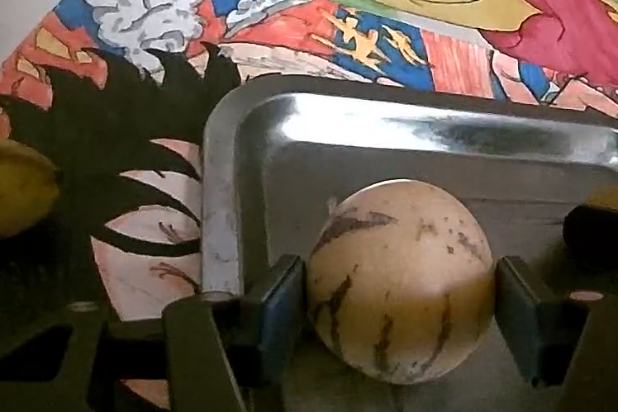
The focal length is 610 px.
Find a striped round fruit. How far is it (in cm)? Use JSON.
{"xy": [401, 266], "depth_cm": 13.2}
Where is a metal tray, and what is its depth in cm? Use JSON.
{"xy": [291, 143], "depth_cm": 20.7}
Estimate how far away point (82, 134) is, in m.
0.177
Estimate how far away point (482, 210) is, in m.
0.217
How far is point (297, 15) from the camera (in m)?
0.253
